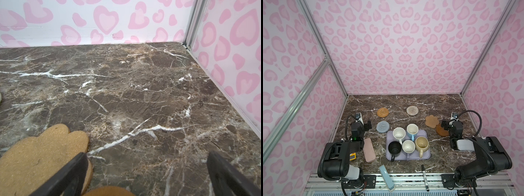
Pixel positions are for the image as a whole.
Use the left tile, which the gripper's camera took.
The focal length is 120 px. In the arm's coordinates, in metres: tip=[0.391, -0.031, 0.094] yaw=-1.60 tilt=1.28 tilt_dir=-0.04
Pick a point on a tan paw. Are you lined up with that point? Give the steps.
Tan paw: pixel (35, 161)
Spot straight below the gripper: (141, 185)
Offset right in the image: about -0.138 m
Offset up in the image: about 0.022 m
Image right, in the arm's axes = (cos(yaw), sin(yaw)) = (cos(-1.60), sin(-1.60)) = (-0.029, -1.000)
Image up, in the arm's axes = (-sin(yaw), cos(yaw)) = (1.000, -0.029)
Move = offset right * image right + offset up * image up = -0.138 * (-0.029, -1.000) + 0.022 * (1.000, -0.029) = (0.026, 0.137) m
Goal = tip + move = (0.391, -0.031) + (0.026, 0.137) = (0.417, 0.106) m
Length of the move = sqrt(0.026^2 + 0.137^2) = 0.139 m
Lined up (within 0.02 m)? 0.139 >= 0.02, so no
